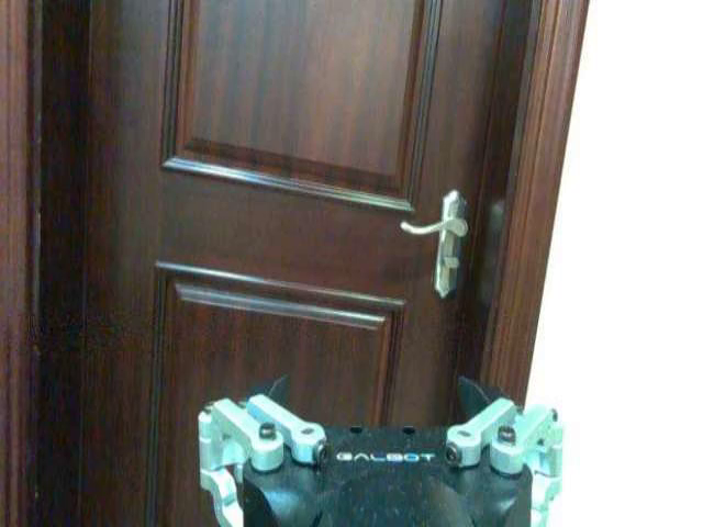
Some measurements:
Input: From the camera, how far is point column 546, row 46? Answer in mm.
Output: 511
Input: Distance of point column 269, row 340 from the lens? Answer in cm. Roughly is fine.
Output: 63
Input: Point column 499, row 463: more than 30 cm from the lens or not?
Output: No
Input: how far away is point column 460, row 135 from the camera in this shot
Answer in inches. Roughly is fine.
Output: 24
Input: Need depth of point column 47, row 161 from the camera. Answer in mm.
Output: 493
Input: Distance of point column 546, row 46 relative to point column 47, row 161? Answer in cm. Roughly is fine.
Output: 71
